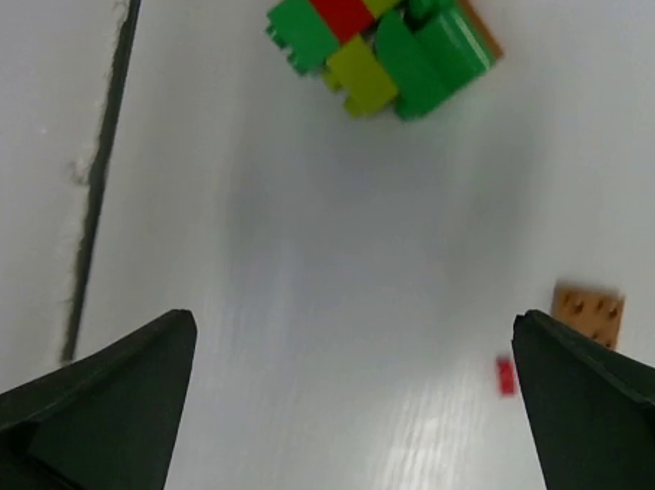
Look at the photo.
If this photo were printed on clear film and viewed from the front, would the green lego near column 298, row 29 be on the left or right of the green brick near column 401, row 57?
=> left
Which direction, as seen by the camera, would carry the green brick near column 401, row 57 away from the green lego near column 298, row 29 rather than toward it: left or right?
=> right
